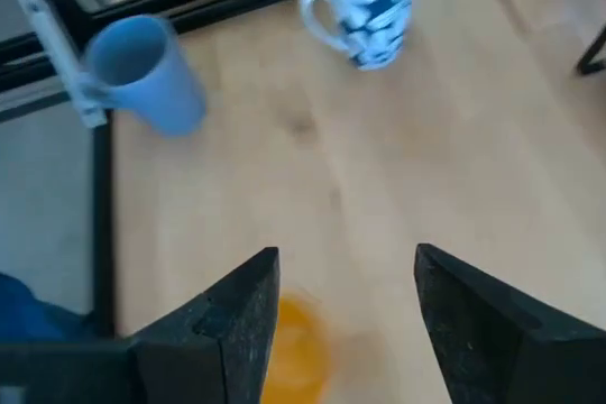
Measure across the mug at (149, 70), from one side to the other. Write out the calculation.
Physical size ≈ 8.7 cm
Edges: (132, 109), (170, 25)
Size in pixels = √((170 - 132)² + (109 - 25)²) = 92 px
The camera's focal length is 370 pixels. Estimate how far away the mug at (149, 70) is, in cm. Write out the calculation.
Depth = focal length · physical size / size in pixels = 370 · 8.7 / 92 = 35.0 cm
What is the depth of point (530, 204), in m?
0.324
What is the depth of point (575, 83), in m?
0.361
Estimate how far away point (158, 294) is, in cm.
35.1
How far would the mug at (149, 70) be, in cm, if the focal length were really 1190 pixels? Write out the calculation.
Depth = focal length · physical size / size in pixels = 1190 · 8.7 / 92 = 112.5 cm
